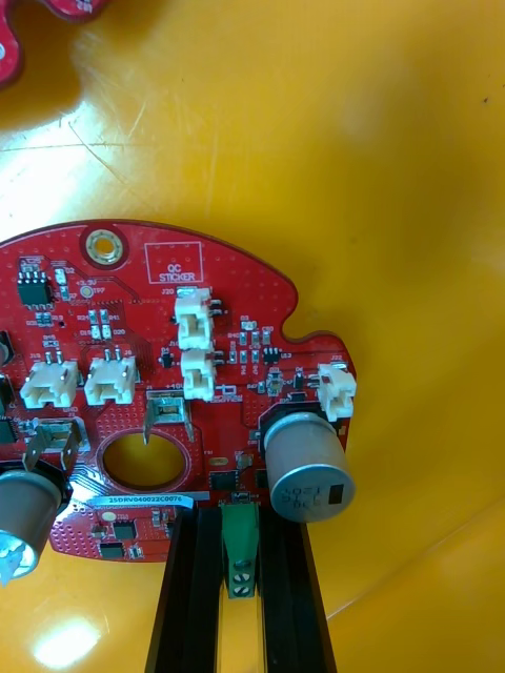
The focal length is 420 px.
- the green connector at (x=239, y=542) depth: 9 centimeters
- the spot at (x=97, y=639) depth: 12 centimeters
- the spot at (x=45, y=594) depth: 11 centimeters
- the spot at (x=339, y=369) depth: 8 centimeters
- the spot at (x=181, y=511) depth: 10 centimeters
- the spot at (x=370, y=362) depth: 9 centimeters
